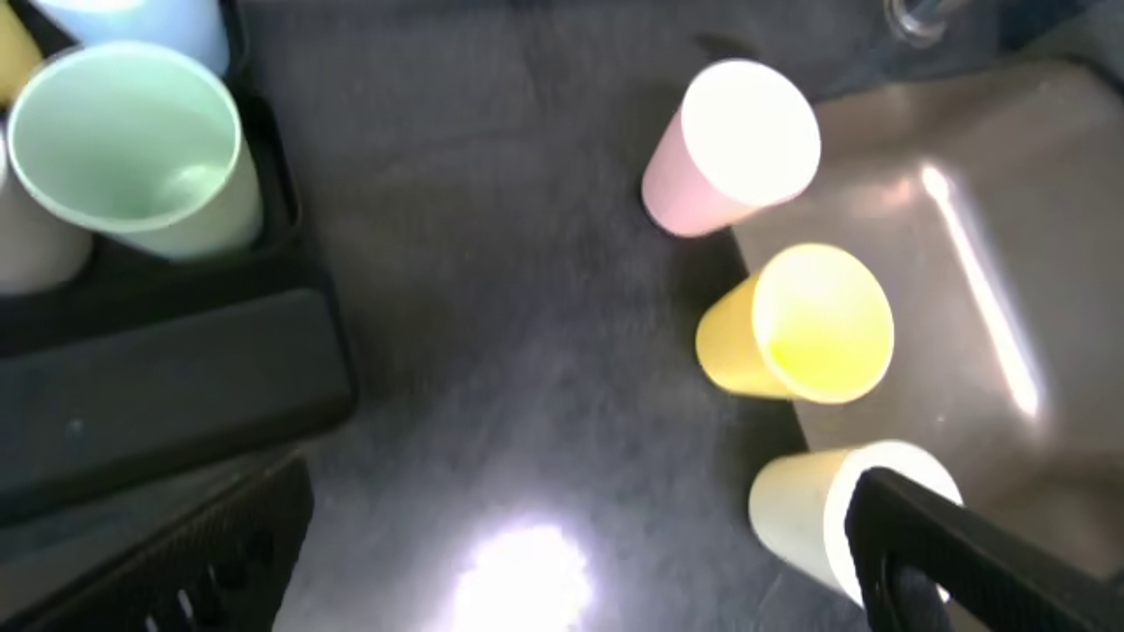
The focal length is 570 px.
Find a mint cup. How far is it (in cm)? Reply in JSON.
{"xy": [130, 150], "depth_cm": 25.5}
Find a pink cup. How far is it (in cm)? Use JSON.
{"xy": [729, 150], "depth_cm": 29.8}
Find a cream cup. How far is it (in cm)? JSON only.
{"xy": [808, 509], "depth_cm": 25.9}
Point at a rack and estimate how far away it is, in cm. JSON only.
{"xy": [158, 367], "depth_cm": 27.7}
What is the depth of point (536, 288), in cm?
33.0
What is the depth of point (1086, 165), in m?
0.47
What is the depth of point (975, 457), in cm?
37.3
